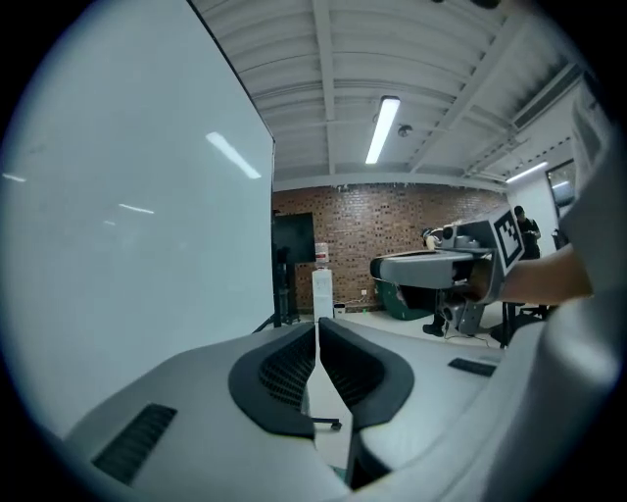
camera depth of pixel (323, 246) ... 91in.
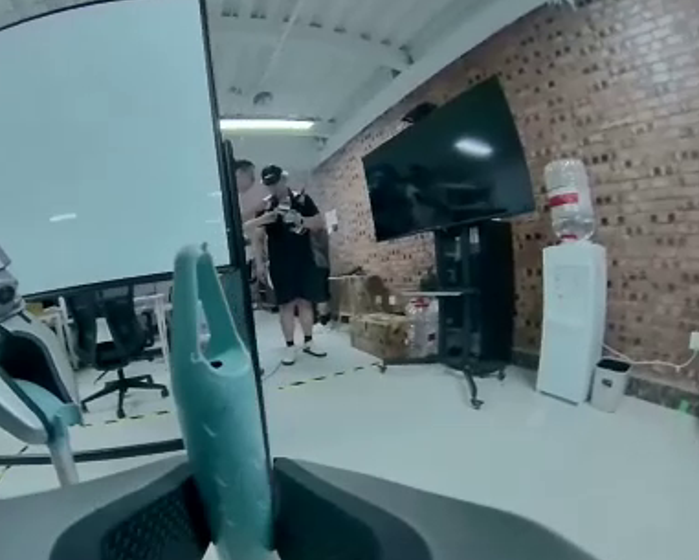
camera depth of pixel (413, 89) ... 100in.
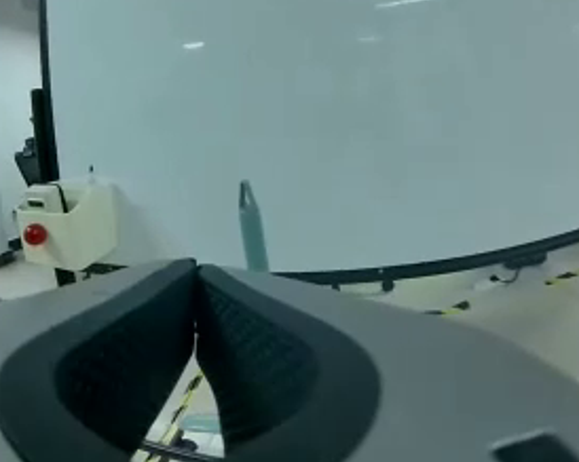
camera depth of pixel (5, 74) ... 72in.
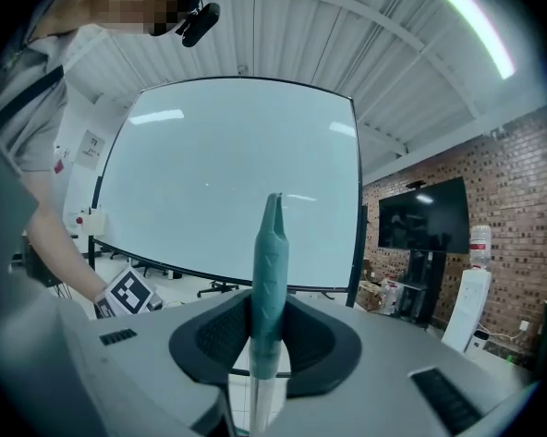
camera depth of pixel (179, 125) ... 18in.
